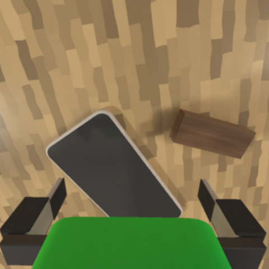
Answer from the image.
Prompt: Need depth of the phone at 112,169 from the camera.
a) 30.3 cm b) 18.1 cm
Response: b

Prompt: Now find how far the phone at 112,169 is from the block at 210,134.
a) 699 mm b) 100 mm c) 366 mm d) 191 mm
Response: b

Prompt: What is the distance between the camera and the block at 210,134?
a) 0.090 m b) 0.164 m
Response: b

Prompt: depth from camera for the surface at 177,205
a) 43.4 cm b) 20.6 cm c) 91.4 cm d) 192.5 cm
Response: b

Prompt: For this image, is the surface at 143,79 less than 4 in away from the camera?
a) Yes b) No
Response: b

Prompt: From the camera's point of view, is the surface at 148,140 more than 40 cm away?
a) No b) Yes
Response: a

